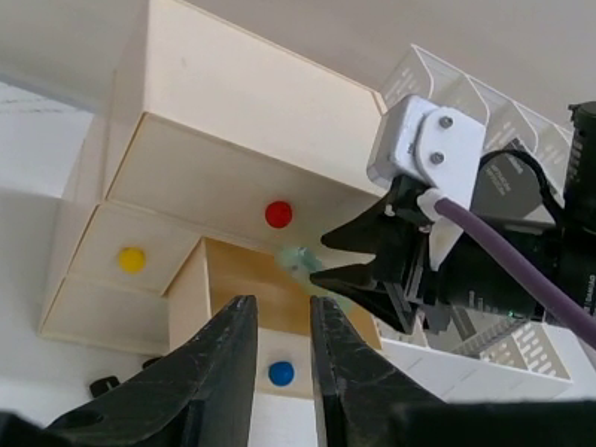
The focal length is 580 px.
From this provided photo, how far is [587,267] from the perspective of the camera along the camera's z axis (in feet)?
0.943

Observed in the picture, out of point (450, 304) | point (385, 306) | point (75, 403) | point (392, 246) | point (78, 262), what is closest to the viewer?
point (392, 246)

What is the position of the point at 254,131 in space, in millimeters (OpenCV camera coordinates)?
(-29, -60, 388)

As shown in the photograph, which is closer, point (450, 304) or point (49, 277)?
point (450, 304)

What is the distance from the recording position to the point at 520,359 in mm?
754

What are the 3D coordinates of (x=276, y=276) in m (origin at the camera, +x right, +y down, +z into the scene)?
(-0.017, 0.042, 0.464)

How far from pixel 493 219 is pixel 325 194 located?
0.408 feet

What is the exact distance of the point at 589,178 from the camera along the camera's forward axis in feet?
0.905

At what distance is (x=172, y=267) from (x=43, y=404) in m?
0.142

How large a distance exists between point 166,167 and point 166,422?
1.034 ft

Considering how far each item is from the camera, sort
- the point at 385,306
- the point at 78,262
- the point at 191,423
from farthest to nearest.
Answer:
the point at 78,262
the point at 385,306
the point at 191,423

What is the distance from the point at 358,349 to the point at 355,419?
33 mm

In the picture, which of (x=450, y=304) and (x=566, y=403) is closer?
(x=566, y=403)

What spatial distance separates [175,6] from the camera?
1.481 feet

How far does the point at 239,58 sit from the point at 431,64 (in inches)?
10.84

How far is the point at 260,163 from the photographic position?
0.380 meters

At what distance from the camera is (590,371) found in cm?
93.3

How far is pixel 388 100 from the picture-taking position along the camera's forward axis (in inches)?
25.47

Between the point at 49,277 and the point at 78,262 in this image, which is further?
the point at 49,277

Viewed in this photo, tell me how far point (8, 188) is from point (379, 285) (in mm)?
395

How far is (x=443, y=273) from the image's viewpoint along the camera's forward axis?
31.2 centimetres

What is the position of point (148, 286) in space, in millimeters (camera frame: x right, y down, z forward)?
(-115, 49, 448)

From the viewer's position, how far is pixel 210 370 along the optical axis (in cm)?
9.4
